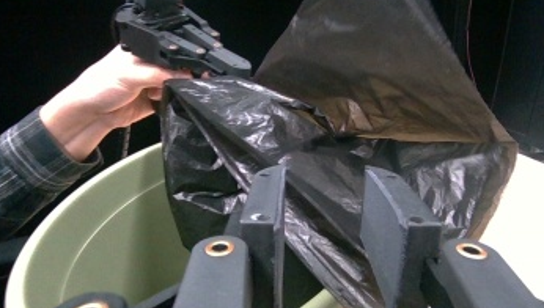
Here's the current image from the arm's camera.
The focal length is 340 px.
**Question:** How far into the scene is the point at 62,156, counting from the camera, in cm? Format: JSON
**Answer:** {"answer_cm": 37.5}

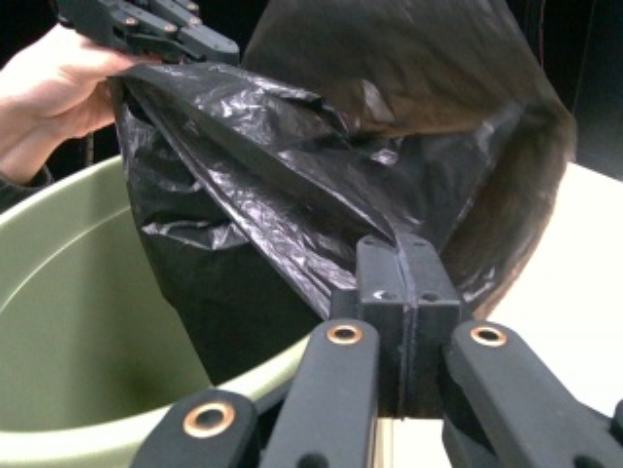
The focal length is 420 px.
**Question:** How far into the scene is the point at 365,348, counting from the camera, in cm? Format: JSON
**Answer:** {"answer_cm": 6.6}

